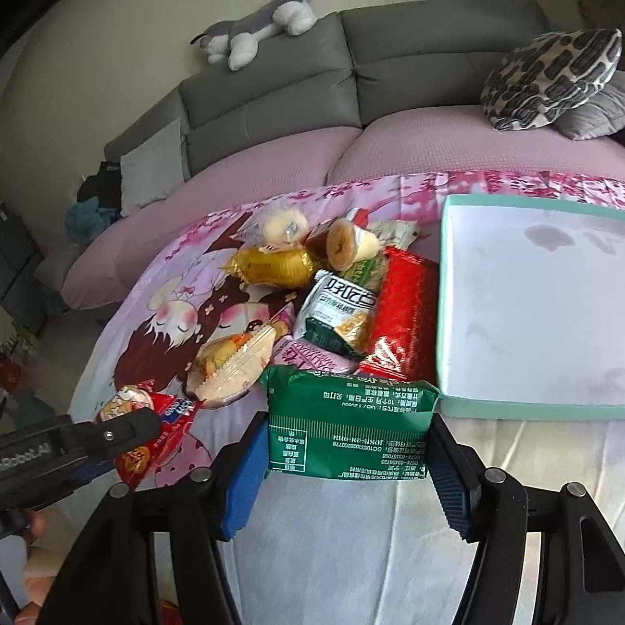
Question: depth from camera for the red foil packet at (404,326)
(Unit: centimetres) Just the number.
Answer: 20.0

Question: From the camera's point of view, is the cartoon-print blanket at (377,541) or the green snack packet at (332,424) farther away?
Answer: cartoon-print blanket

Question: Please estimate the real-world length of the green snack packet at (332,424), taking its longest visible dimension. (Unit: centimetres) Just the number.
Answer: 5.9

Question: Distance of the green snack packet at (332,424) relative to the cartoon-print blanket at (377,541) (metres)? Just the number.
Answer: 0.097

